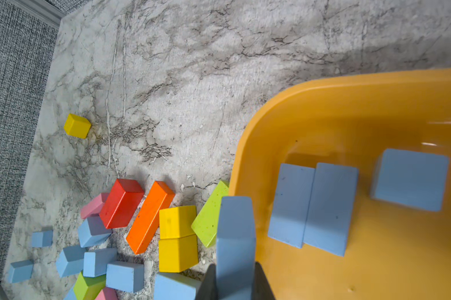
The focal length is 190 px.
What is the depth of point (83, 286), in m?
0.27
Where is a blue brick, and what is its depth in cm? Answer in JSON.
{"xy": [334, 183], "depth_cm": 14.3}
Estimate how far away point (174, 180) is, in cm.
25.3
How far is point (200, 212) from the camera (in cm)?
20.7
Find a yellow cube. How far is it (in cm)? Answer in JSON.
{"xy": [78, 124], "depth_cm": 36.9}
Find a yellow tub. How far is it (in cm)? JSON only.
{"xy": [422, 281], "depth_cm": 12.6}
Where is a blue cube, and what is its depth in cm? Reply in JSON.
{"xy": [93, 233], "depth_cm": 28.2}
